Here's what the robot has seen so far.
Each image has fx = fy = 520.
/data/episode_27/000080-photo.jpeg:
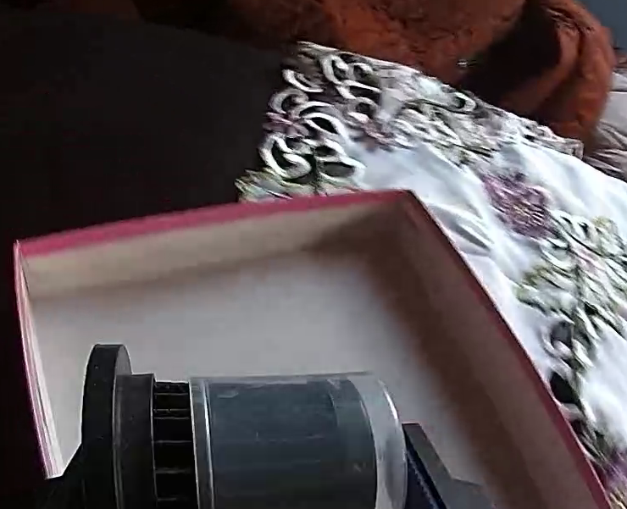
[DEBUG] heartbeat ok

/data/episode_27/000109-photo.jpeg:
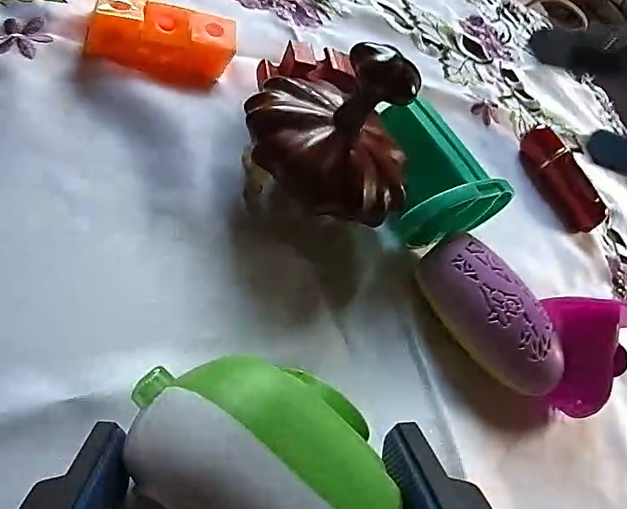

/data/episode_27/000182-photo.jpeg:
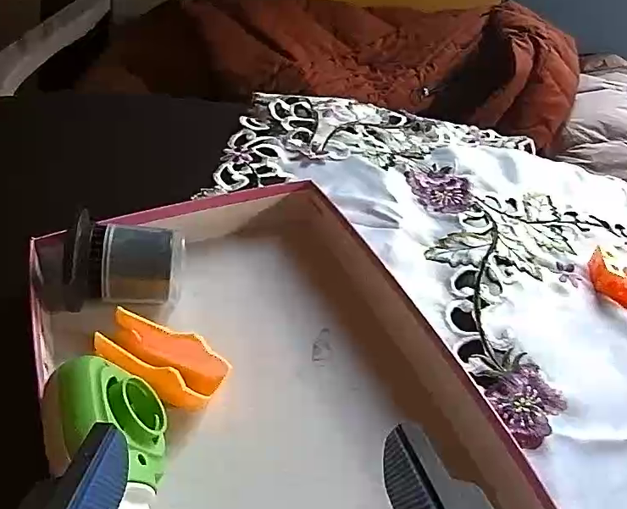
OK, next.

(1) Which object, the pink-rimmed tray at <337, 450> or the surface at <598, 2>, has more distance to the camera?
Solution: surface at <598, 2>
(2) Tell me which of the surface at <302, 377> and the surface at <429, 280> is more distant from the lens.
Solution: surface at <429, 280>
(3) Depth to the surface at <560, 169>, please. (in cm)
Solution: 50.7
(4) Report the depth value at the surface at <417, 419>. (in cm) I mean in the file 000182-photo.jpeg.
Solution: 25.0
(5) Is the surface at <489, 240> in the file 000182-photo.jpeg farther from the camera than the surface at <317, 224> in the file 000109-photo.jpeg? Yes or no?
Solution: yes
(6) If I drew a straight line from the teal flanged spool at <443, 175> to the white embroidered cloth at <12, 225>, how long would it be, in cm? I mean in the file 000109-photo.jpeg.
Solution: 15.4
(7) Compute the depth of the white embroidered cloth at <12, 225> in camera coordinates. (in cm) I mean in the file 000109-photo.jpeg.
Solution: 13.2
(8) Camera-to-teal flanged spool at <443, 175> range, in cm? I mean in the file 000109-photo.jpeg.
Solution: 19.8
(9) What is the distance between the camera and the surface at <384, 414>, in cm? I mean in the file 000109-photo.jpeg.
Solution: 15.9
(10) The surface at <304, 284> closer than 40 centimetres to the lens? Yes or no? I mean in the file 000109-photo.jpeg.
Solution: yes
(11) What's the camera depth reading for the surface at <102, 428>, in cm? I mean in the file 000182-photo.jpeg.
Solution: 10.3
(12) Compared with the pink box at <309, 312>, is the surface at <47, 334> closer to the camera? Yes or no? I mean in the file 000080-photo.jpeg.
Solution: yes
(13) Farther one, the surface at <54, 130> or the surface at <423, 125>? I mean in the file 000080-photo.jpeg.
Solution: surface at <423, 125>
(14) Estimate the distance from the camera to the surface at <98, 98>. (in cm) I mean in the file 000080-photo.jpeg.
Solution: 28.8
